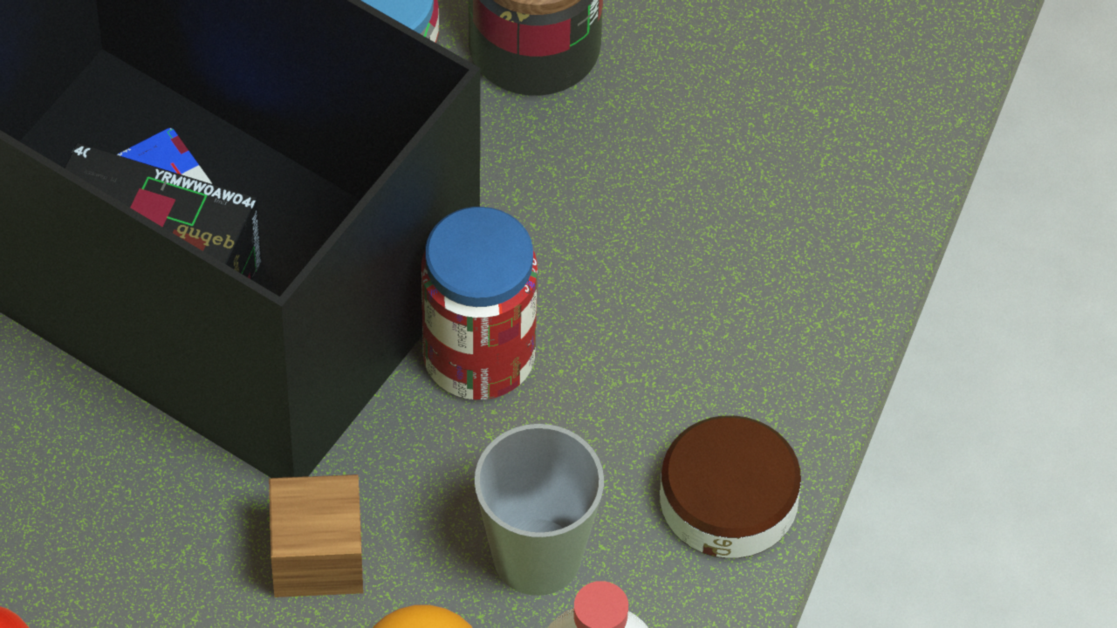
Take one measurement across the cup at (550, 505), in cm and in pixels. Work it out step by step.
True span ≈ 7.4 cm
Opposite edges: (483, 522), (601, 493)
Apparent span = sqrt((601 - 483)^2 + (522 - 493)^2) = 122 px
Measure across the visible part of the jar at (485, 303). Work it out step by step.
True span ≈ 6.9 cm
Opposite edges: (422, 303), (536, 303)
Apparent span = 536 - 422 = 114 px
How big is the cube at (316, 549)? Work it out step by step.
True span ≈ 7.3 cm
Opposite edges: (313, 476), (318, 594)
Apparent span = sqrt((318 - 313)^2 + (594 - 476)^2) = 118 px
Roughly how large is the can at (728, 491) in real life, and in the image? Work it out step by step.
True span ≈ 8.8 cm
Opposite edges: (720, 556), (739, 416)
Apparent span = sqrt((739 - 720)^2 + (556 - 416)^2) = 141 px
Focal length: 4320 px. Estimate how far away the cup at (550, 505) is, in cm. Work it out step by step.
Distance = focal length * true span / apparent span = 4320 * 7.4 / 122 = 262.0 cm
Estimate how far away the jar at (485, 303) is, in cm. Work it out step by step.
Distance = focal length * true span / apparent span = 4320 * 6.9 / 114 = 261.5 cm
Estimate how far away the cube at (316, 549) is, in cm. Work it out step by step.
Distance = focal length * true span / apparent span = 4320 * 7.3 / 118 = 267.3 cm
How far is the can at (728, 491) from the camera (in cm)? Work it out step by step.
Distance = focal length * true span / apparent span = 4320 * 8.8 / 141 = 269.6 cm
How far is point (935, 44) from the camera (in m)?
2.829
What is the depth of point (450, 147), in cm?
257.3
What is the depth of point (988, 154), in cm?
356.7
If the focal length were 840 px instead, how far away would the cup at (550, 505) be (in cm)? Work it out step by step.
Distance = focal length * true span / apparent span = 840 * 7.4 / 122 = 51.0 cm
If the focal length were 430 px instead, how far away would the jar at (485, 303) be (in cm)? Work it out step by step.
Distance = focal length * true span / apparent span = 430 * 6.9 / 114 = 26.0 cm
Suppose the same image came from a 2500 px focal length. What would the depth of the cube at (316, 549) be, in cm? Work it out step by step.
Distance = focal length * true span / apparent span = 2500 * 7.3 / 118 = 154.7 cm
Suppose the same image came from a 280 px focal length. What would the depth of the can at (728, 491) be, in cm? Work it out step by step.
Distance = focal length * true span / apparent span = 280 * 8.8 / 141 = 17.5 cm
